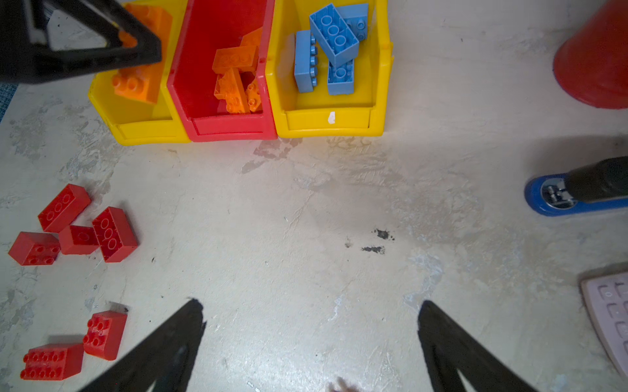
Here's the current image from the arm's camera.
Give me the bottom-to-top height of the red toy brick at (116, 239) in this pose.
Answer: 23 millimetres
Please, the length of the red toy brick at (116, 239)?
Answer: 70 millimetres
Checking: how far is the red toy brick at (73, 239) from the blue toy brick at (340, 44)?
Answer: 414 millimetres
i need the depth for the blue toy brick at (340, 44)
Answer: 260 millimetres
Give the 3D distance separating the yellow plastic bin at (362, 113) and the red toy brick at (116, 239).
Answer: 339 millimetres
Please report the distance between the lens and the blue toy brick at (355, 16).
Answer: 273 millimetres
